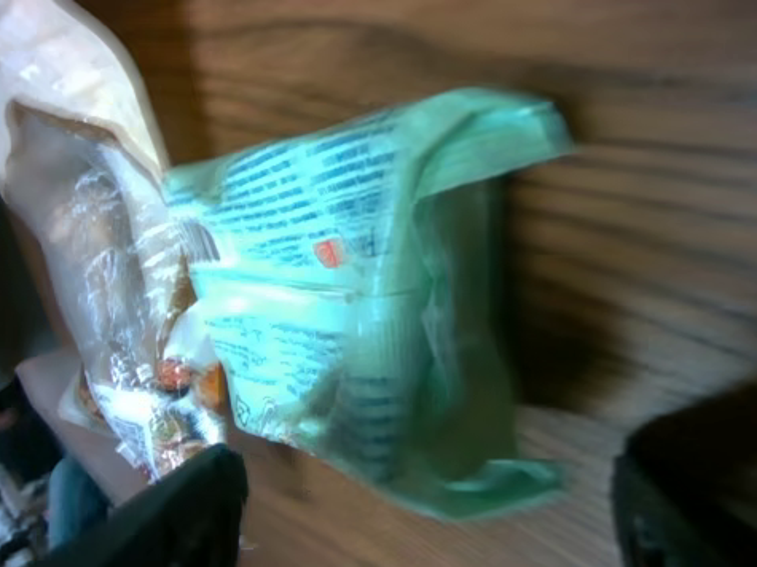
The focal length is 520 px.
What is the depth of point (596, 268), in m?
0.09
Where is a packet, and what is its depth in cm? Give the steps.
Location: (386, 343)
Edge pixels: (353, 122), (462, 516)
Size in the image = sqrt((462 - 353)^2 + (516 - 122)^2) = 409 px
Real size: about 6.1 cm
Distance = focal length * real size / size in the image = 520 * 6.1 / 409 = 7.8 cm
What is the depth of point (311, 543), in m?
0.21
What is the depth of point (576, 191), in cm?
8.5
